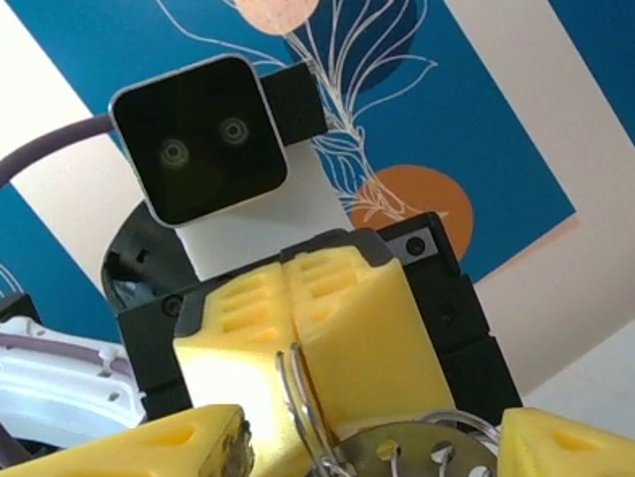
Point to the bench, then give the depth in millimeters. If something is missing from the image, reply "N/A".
N/A
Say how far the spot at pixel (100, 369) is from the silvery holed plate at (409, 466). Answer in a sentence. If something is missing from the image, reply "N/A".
Taking depth into account, the spot at pixel (100, 369) and the silvery holed plate at (409, 466) are 296 mm apart.
